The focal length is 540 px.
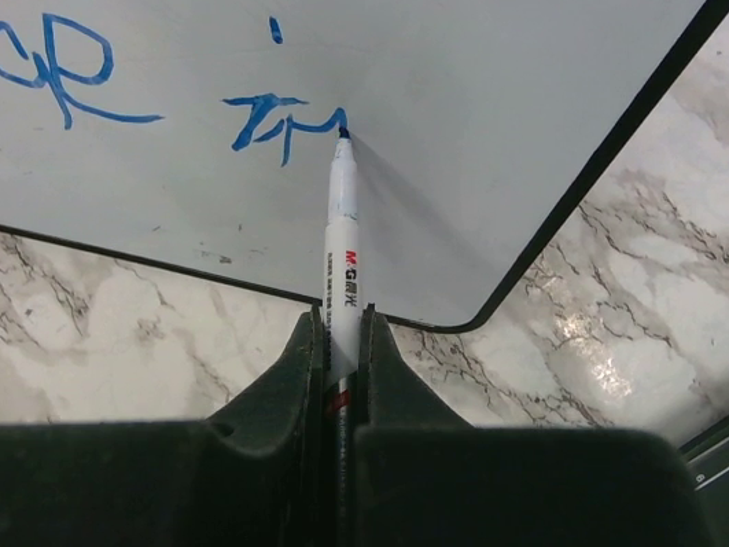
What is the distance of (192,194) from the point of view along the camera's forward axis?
0.650ft

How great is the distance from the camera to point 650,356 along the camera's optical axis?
0.24 m

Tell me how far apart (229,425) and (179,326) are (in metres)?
0.22

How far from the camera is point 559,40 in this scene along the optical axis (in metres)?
0.12

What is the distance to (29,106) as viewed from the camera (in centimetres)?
17.5

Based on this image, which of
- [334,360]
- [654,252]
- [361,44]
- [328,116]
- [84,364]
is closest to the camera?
[334,360]

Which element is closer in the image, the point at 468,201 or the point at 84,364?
the point at 468,201

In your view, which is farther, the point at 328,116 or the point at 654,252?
the point at 654,252

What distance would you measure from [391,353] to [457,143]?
0.246 ft

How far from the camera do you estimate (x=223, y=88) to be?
15.5cm

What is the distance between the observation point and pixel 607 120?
140 millimetres

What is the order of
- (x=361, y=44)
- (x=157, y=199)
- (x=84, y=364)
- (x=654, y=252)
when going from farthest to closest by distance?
(x=84, y=364) → (x=654, y=252) → (x=157, y=199) → (x=361, y=44)

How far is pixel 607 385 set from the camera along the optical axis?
0.25 metres

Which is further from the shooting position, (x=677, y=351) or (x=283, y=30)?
(x=677, y=351)

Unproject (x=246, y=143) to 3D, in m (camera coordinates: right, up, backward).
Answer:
(-0.038, 0.042, -0.172)

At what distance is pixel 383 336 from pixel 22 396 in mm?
268

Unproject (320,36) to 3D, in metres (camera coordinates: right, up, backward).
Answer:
(-0.011, 0.061, -0.135)

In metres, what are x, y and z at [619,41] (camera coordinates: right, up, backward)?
(0.060, 0.054, -0.123)

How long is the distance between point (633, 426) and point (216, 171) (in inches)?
8.37

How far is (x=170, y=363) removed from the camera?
0.28 metres

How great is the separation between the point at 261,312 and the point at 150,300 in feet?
0.20

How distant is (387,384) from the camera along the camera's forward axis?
93 mm

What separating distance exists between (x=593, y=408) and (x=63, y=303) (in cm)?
27.4
